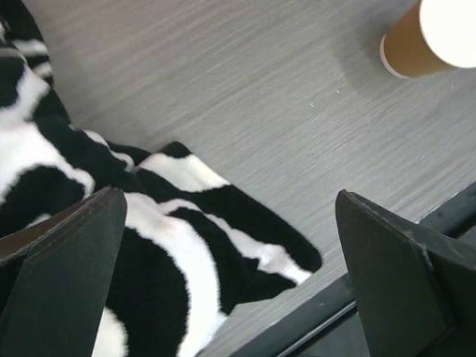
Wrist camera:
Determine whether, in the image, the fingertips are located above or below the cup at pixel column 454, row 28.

Below

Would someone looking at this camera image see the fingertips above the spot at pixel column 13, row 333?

Yes

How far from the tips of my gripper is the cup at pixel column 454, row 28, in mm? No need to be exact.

Approx. 302 millimeters

